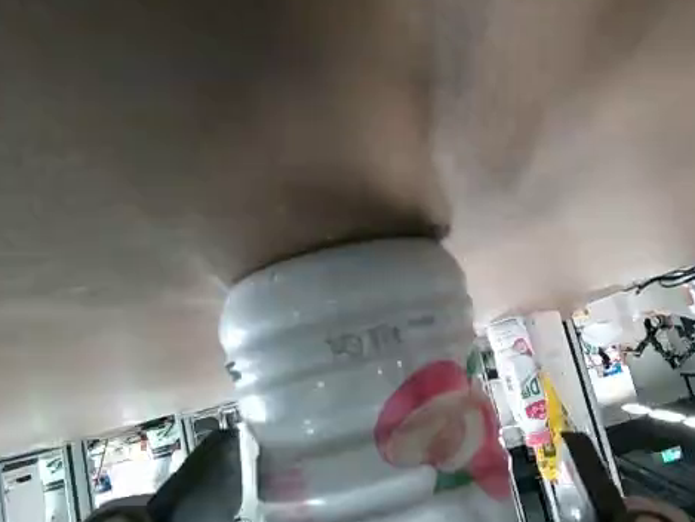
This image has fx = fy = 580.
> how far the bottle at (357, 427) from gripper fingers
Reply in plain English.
About 41 mm from the bottle at (357, 427).
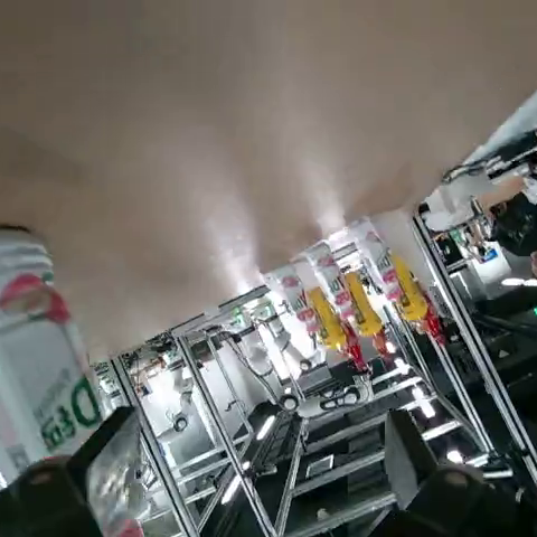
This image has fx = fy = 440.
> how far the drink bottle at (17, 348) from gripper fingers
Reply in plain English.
About 152 mm from the drink bottle at (17, 348).
